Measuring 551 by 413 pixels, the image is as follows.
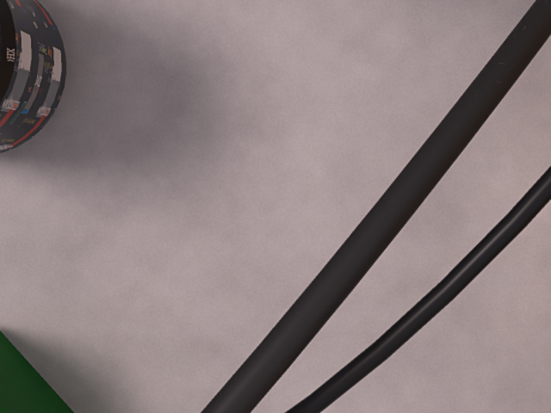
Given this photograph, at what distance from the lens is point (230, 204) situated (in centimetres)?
46.9

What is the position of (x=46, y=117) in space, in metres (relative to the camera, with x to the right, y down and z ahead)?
(-0.106, -0.041, 0.452)

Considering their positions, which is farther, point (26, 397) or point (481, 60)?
point (481, 60)

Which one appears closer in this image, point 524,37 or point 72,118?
point 524,37

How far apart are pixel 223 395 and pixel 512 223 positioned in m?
0.090

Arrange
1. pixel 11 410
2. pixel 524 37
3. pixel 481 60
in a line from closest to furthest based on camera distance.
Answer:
pixel 524 37 < pixel 11 410 < pixel 481 60

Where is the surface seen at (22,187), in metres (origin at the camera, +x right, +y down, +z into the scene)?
(-0.121, -0.009, 0.468)

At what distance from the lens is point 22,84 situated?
1.278 feet

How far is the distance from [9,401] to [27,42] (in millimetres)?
152

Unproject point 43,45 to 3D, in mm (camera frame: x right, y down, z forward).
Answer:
(-98, -68, 415)

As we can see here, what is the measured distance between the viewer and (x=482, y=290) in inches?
18.53

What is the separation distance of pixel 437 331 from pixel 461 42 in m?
0.139

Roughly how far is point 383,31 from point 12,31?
17.9 cm

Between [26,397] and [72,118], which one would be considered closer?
[26,397]

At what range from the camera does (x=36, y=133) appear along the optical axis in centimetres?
46.7

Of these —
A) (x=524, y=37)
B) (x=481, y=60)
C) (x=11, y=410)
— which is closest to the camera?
(x=524, y=37)

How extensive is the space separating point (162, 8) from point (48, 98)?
0.071 metres

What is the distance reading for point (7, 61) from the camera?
36.9 cm

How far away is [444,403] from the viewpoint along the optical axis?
0.473 metres

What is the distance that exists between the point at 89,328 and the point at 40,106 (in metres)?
0.111

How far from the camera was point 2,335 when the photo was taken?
0.467 metres

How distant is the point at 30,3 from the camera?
422 millimetres

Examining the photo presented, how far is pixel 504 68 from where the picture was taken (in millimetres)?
294
